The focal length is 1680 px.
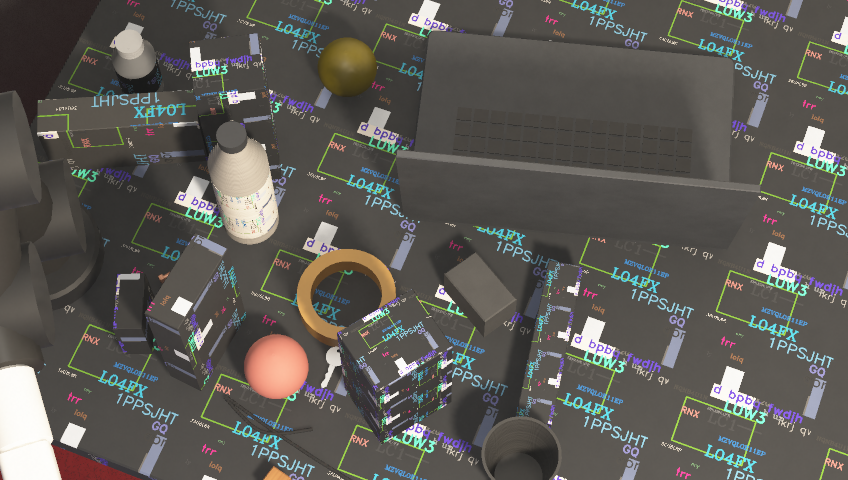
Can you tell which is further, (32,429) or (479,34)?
(479,34)

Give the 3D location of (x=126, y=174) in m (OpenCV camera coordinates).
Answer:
(-0.331, -0.073, 1.874)

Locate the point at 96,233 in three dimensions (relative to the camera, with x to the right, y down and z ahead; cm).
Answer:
(-35.2, -0.7, 180.6)

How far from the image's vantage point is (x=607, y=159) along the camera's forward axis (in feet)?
6.112

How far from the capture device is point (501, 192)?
170.7 centimetres

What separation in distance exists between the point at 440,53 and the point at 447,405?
42.0 cm

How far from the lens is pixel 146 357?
5.848 ft

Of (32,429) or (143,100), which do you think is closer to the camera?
(32,429)

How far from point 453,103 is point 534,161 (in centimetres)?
11.6

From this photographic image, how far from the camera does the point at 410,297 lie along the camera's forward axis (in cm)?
163.4

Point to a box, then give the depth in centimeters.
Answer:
(234, 91), 168.6 centimeters

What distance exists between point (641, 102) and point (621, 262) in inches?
7.66

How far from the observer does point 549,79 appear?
190.7cm

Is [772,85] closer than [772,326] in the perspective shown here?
No

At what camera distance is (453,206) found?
1.777m

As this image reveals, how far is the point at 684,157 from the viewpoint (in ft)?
6.117

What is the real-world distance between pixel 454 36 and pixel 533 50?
0.092 m

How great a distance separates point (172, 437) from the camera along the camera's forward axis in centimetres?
174.5
